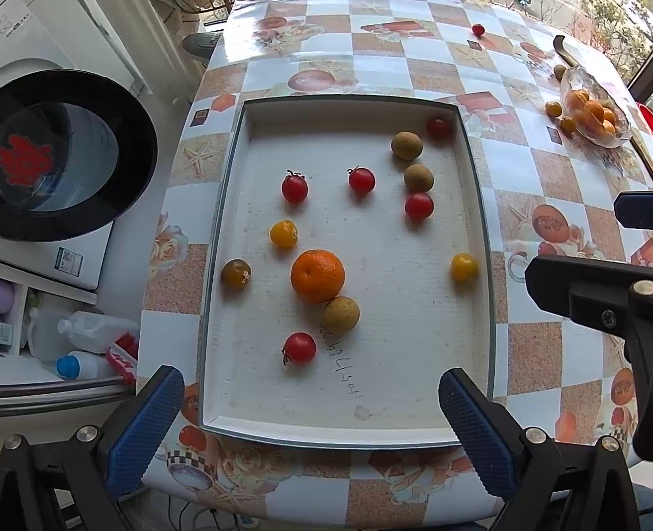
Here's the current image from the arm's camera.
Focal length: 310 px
(1) what is distance between the shallow white tray seen at (x=474, y=219) and the bench seen at (x=556, y=179)
[centimetres] Return JSON.
Solution: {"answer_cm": 14.8}
(2) Please verify whether the lens is less than 10cm from the spot at pixel (x=297, y=348). Return JSON.
Solution: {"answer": false}
(3) What's the camera's distance to the bench seen at (x=556, y=179) in centimetres? Return JSON.
Solution: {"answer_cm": 26.2}
(4) Depth reading at the shallow white tray seen at (x=474, y=219) in centimetres? Return JSON.
Solution: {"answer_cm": 23.5}
(5) Quick one: depth of the spot at pixel (x=229, y=516) in centimetres? Return JSON.
Solution: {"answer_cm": 63.0}
(6) Please report the distance between the lens and the spot at pixel (x=197, y=250). [centimetres] Return JSON.
Solution: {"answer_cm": 25.9}
